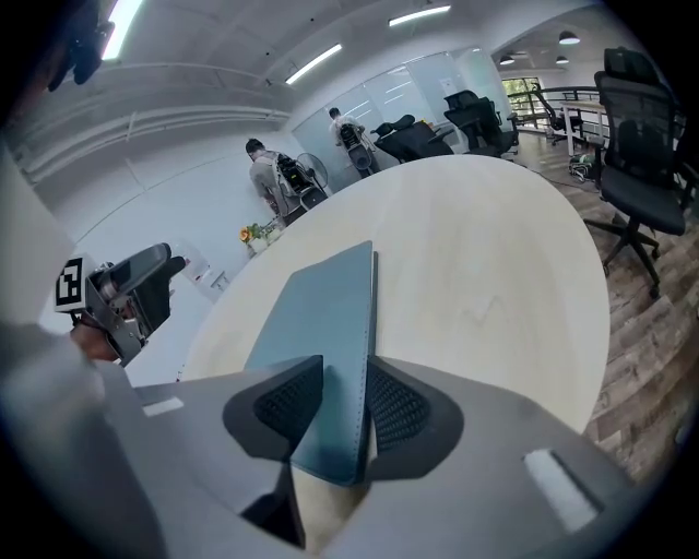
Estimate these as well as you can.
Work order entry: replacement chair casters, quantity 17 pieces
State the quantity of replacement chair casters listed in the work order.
The work order lists 17 pieces.
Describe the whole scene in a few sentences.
A gripper with dark textured fingertips is positioned at a flat blue-green item, which looks like a notebook or folder, on a pale rounded table. Another gripper-like device with a black and white square marker is at the left. Behind the table are two people wearing backpack-like gear, several black office chairs, and a wood-look floor under bright strip lights.
What is the distance between the notebook near 322,318 and the spot at 286,278, measured point to point in cm? Roughly is fine. Leave out the unit.
19
Could you estimate how far the spot at 223,358 is from the camera in cm? Roughly is fine. Leave out the unit.
22
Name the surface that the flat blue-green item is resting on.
It is resting on a pale, rounded tabletop.
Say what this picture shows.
It shows a wide-angle view from a gripper reaching a flat blue-green item on a light table in an office-like room.
how far away is the notebook near 322,318 from the camera in this shot
Measure in cm. Roughly is fine. Leave out the unit.
14
